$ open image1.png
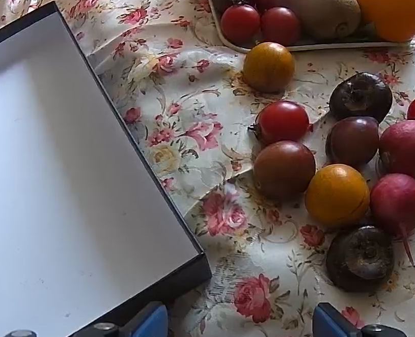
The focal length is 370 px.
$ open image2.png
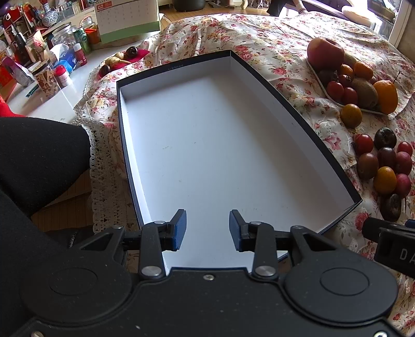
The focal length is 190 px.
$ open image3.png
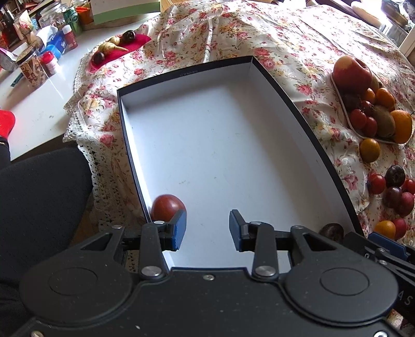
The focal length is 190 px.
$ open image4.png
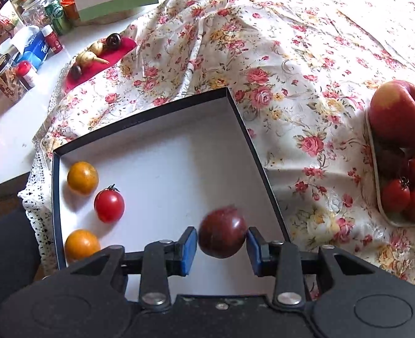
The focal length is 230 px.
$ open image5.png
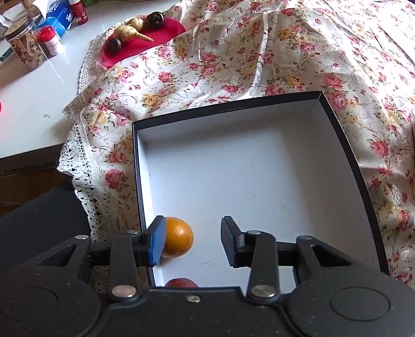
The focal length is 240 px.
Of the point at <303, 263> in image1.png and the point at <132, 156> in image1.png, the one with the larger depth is the point at <132, 156> in image1.png.
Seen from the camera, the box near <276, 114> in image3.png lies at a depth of 26.0 cm.
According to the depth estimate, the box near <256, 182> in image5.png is 23.7 cm from the camera.
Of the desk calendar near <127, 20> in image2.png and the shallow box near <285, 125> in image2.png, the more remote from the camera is the desk calendar.
